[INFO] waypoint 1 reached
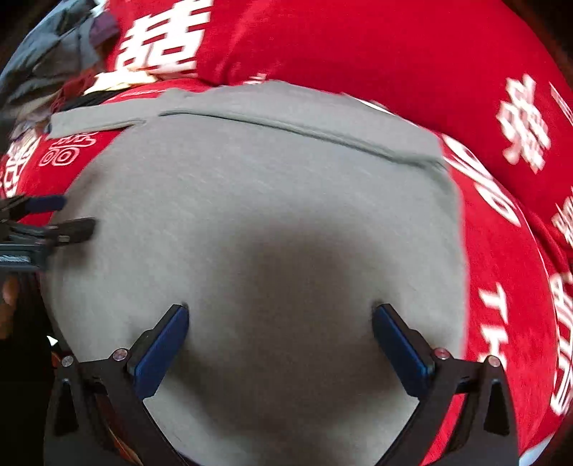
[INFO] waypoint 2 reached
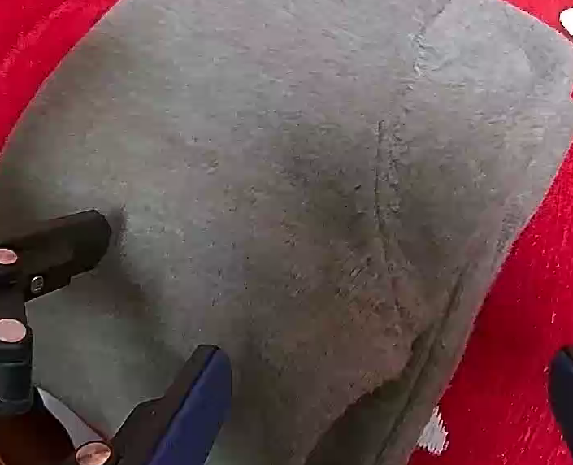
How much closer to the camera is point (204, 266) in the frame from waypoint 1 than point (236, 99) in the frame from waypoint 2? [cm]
4.9 cm
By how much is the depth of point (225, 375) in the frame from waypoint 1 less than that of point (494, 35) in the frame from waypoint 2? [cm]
9.4 cm
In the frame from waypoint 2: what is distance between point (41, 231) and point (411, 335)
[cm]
10.6 cm
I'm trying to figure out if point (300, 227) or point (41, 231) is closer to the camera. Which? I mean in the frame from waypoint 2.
point (41, 231)
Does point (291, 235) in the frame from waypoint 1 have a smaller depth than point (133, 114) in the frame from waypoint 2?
yep
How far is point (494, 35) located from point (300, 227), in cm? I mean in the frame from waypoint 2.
12.6 cm
